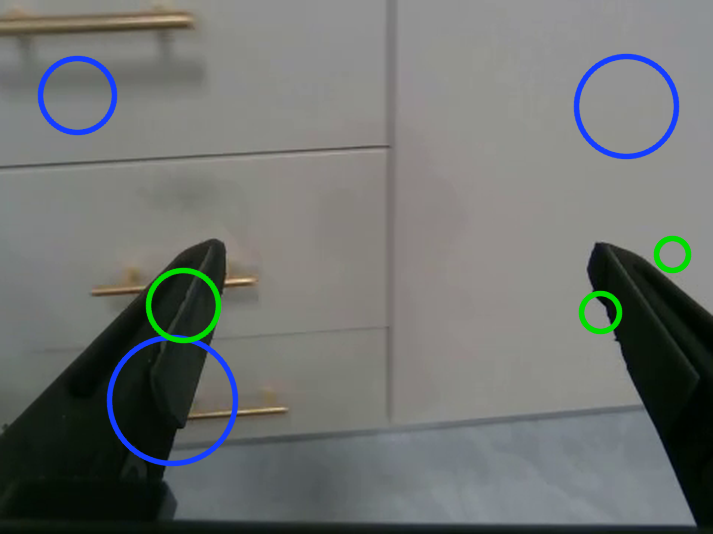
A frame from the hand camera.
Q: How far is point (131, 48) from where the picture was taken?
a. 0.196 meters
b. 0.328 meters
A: b. 0.328 meters
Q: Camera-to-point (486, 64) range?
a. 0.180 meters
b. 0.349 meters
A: b. 0.349 meters
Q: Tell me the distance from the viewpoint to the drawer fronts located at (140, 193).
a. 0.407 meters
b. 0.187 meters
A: a. 0.407 meters
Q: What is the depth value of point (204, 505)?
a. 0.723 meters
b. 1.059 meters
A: a. 0.723 meters
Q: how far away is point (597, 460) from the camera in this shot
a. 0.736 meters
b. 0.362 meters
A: a. 0.736 meters
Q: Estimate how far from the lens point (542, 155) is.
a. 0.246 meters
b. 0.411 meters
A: b. 0.411 meters
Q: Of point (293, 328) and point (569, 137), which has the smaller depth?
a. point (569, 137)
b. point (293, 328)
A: a. point (569, 137)
